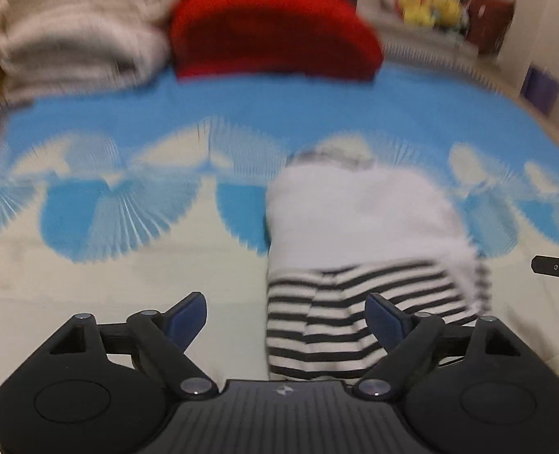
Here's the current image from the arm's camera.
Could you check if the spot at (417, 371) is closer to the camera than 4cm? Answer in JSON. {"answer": false}
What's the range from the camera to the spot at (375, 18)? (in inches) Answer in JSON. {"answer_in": 40.6}
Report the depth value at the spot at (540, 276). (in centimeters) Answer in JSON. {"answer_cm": 37.0}
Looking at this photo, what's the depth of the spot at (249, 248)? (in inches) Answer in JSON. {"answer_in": 14.5}
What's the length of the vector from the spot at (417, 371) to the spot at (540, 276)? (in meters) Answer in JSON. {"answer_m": 0.513}
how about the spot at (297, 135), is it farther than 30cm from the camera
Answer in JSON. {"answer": true}
